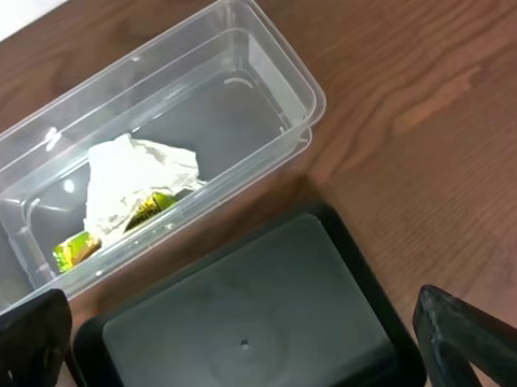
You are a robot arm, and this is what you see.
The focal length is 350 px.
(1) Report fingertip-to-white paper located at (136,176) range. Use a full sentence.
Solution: The gap between the jaw tips and the white paper located at (136,176) is about 27.8 cm.
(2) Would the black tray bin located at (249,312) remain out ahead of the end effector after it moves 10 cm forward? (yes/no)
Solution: Yes
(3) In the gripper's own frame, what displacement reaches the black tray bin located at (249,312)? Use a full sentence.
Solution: Using the gripper's own axes, the move from the fingertips to the black tray bin located at (249,312) is 1.3 cm right, 17.9 cm down and 19.2 cm forward.
